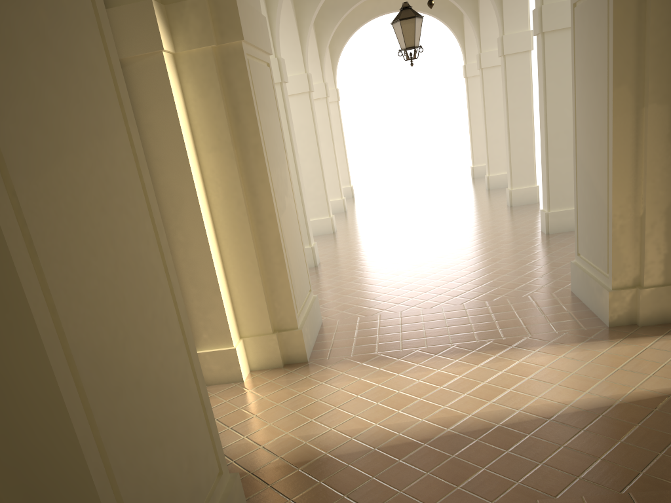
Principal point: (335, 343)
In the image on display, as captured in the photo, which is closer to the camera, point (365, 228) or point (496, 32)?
point (365, 228)

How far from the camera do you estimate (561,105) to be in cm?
1045

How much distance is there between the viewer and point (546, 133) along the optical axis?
35.0ft

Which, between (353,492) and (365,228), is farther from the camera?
(365,228)

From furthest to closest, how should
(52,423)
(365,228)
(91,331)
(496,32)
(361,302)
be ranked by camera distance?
1. (496,32)
2. (365,228)
3. (361,302)
4. (91,331)
5. (52,423)

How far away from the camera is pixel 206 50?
19.1 ft

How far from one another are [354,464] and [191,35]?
452 centimetres

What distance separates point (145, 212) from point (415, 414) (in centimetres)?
313

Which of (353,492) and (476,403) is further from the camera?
(476,403)

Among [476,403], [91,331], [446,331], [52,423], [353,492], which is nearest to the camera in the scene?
[52,423]

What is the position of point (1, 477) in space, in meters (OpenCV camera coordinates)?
(-1.45, 0.58, 2.49)

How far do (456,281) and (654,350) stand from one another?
384cm

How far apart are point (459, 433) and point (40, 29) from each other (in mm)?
3990

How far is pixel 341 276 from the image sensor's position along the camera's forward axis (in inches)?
427

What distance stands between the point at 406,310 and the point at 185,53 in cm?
430

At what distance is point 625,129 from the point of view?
229 inches

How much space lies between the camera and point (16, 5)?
90.8 inches

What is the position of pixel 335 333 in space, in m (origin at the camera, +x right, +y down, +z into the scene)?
(0.00, -0.13, 7.84)

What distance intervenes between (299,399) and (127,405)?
3.34m

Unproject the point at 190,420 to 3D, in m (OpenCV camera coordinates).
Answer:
(-0.89, 0.48, 3.50)

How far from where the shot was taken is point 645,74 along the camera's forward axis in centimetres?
560

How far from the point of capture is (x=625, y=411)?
480 centimetres

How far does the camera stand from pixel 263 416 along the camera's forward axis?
5824 mm
